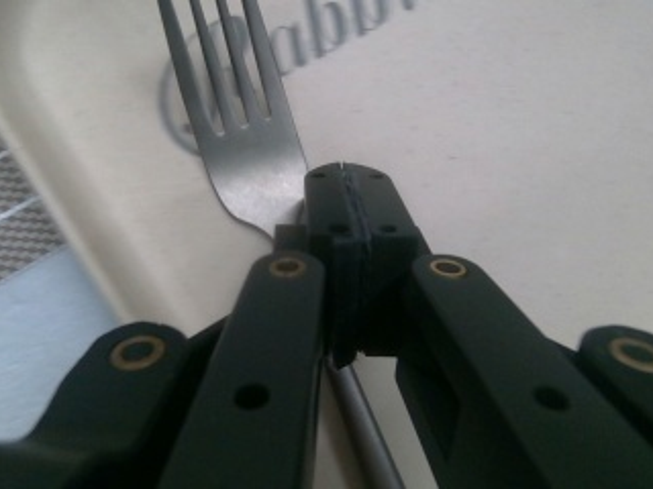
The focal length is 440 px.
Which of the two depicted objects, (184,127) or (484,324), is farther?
(184,127)

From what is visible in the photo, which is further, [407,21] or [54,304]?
[407,21]

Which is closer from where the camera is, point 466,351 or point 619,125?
point 466,351

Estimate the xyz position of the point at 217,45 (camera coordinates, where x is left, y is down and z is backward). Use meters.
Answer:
(0.027, -0.050, -0.109)

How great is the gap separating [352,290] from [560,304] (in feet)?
0.226

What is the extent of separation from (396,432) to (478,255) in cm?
5.0

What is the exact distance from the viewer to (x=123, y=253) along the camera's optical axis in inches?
3.84

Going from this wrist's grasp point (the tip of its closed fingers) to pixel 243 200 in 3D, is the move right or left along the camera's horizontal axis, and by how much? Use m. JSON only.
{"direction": "left", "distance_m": 0.021}

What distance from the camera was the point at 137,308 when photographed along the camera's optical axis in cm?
9.6

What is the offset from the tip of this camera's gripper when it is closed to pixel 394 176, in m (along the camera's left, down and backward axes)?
(-0.016, -0.013, -0.007)

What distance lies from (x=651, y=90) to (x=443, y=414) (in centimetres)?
12.3

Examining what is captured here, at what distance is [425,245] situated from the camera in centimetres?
8.9

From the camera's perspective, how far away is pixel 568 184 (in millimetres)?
125

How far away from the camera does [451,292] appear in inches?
2.93

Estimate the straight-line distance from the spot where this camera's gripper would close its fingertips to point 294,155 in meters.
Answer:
0.020

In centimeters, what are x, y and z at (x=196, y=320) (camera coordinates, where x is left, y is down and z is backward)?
(3.0, 1.8, -10.1)

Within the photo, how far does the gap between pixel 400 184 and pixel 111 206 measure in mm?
70

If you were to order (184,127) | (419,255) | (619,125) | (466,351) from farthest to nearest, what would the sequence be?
(619,125), (184,127), (419,255), (466,351)

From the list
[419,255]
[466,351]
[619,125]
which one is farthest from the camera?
[619,125]

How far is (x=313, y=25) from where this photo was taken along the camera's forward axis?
0.374 feet

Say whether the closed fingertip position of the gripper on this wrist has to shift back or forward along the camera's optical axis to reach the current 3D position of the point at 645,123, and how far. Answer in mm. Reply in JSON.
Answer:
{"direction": "forward", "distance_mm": 24}

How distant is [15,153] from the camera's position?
0.087m

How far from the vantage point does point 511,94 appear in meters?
0.124

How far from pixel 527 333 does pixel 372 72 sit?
7.9 centimetres

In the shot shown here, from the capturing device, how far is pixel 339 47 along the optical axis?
0.377 ft

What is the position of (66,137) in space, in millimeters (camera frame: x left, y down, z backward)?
(59, -24, -99)

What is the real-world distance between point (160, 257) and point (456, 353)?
6.9 centimetres
